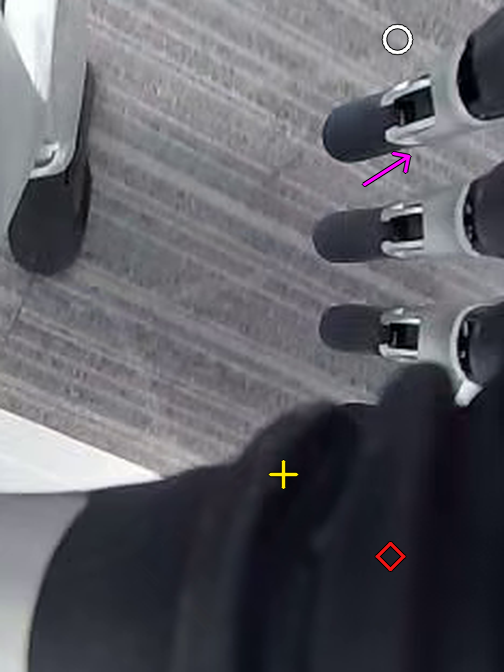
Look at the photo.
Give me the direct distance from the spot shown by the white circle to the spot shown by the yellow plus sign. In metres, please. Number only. 0.567
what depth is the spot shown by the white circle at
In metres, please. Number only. 0.560
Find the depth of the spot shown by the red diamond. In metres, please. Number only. 0.062
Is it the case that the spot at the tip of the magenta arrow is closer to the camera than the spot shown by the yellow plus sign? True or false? False.
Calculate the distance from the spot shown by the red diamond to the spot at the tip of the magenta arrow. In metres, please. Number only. 0.558
